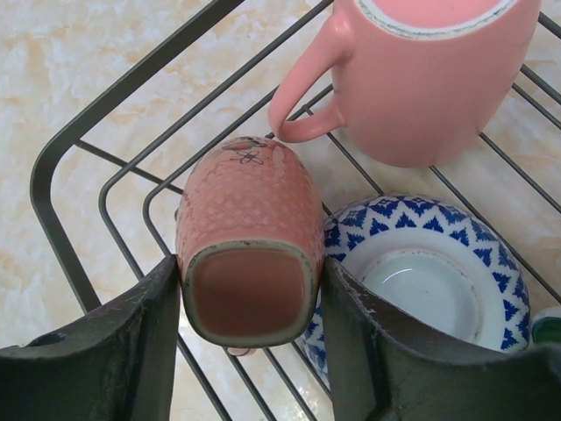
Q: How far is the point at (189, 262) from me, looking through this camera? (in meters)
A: 0.122 meters
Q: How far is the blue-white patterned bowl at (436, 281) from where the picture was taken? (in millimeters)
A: 150 millimeters
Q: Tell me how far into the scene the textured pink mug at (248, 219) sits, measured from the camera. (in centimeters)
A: 12.7 centimeters
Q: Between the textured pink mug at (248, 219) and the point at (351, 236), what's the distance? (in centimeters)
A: 6.3 centimeters
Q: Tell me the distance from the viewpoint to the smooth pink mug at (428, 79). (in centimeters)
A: 13.1 centimeters
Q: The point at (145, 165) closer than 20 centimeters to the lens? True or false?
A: false
